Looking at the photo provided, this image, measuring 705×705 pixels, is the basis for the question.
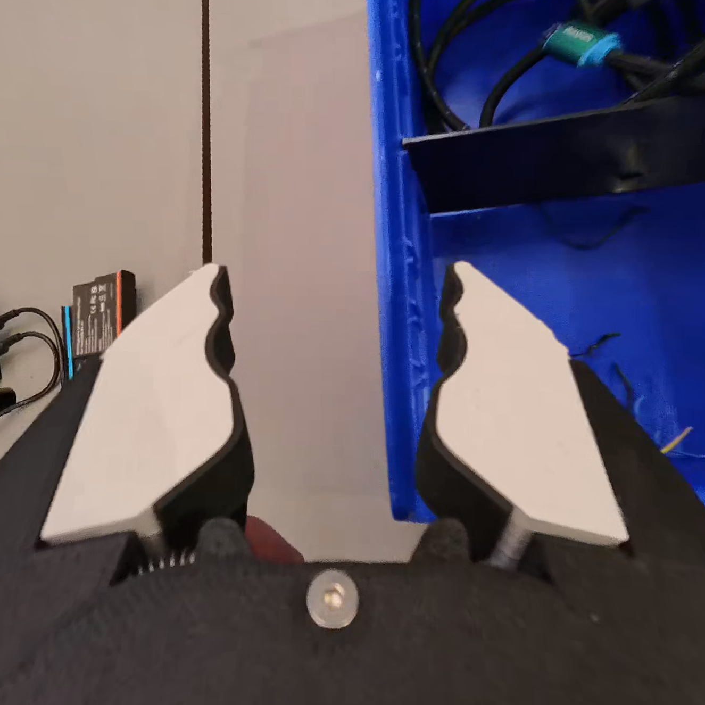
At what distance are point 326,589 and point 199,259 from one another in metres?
0.267

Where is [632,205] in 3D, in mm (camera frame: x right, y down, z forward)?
(143, -78, 218)

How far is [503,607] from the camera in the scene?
0.053 m

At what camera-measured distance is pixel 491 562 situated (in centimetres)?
7.2

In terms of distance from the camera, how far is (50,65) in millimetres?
332

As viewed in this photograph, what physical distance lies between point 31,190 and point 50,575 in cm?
38.4

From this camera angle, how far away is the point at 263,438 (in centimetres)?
25.7

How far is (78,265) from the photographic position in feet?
1.004

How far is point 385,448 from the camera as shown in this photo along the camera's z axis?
239 millimetres

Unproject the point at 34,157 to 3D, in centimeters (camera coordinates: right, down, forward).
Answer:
(-26.5, -16.3, 32.6)

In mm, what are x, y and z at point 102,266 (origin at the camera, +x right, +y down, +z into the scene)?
(-185, -66, 301)

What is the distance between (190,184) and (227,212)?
1.72 inches

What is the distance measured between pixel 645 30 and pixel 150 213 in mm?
326

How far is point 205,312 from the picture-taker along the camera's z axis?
0.329ft

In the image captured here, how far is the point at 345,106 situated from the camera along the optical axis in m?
0.264

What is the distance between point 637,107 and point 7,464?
0.210 m

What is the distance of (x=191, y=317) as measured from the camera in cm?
9.8
